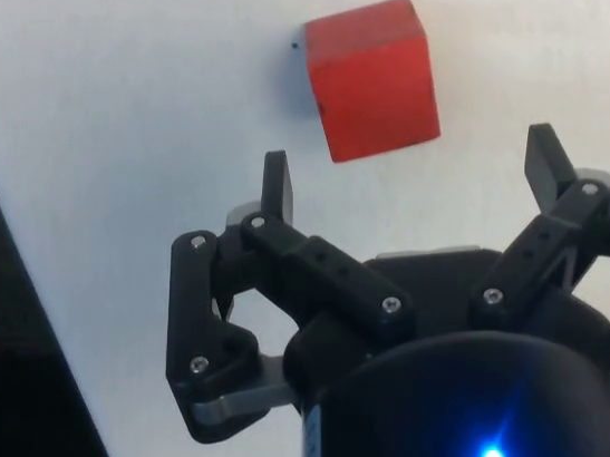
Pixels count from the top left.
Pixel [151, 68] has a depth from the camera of 33.3 cm.
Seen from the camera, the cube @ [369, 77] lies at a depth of 28.0 cm.
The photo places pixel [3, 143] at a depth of 35.6 cm.
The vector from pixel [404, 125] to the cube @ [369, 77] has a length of 2.8 cm.
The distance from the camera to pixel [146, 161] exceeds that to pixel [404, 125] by 6.9 cm.
